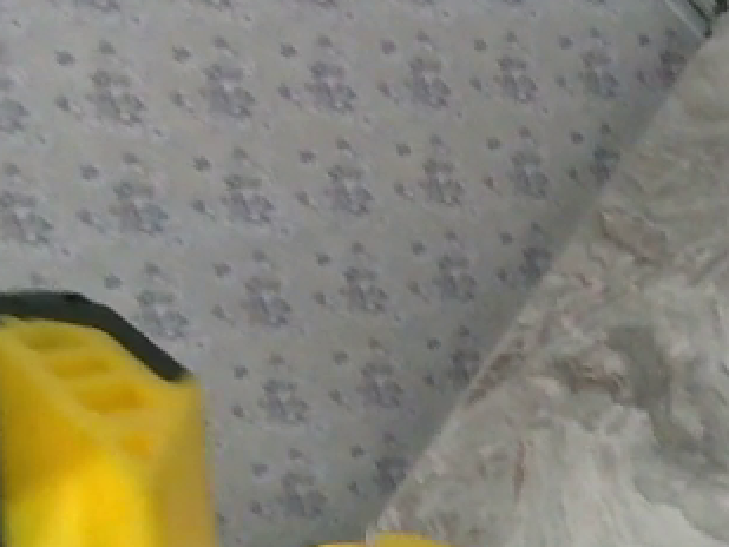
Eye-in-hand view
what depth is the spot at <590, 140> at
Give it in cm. 85.5 centimeters.
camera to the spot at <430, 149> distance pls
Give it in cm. 80.0 centimeters.
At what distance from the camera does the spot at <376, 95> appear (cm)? 77.7 centimeters.
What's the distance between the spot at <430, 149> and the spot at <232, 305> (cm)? 21.7 centimeters.
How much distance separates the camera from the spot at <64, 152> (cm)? 69.6 centimeters.
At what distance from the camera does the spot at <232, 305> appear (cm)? 75.8 centimeters.
